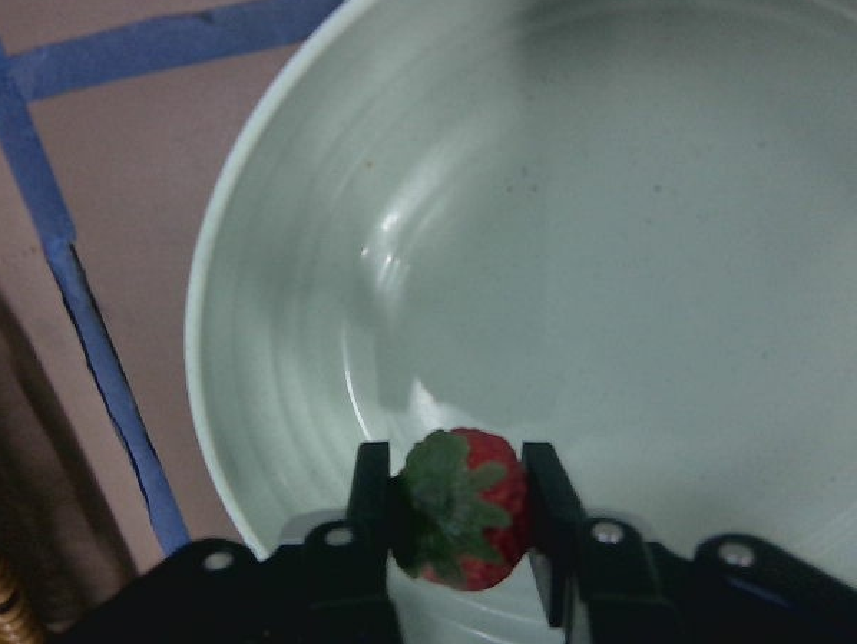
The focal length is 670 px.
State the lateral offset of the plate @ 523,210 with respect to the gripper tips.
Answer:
1.3 centimetres right
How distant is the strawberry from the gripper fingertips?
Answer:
About 3.1 centimetres
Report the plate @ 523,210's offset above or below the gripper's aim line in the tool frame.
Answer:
6.4 centimetres up
